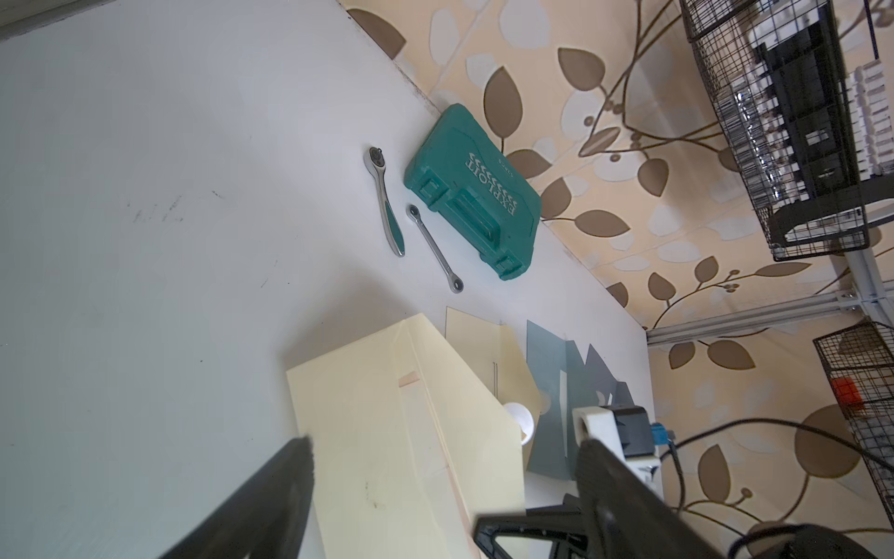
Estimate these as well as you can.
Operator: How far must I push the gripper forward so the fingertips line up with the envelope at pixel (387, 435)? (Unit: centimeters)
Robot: About 10.5 cm.
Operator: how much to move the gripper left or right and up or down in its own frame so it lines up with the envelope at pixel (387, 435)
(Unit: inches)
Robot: Left 1.8 in, down 4.9 in.
